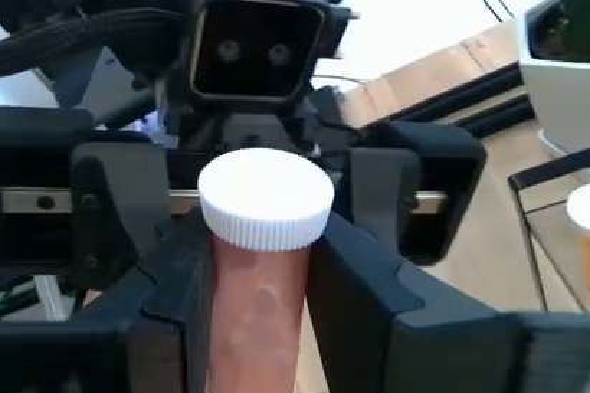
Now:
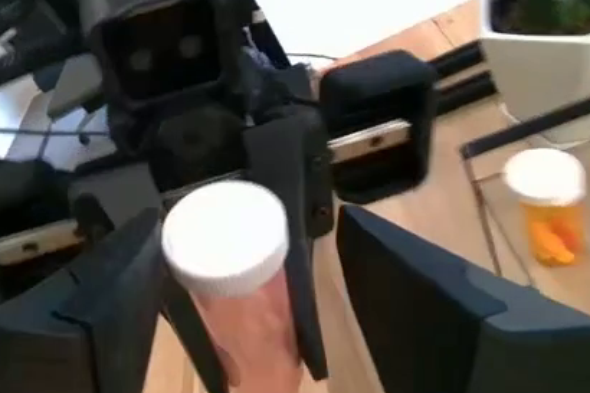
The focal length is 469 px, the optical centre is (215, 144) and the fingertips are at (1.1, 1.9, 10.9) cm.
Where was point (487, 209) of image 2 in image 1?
[535, 241]
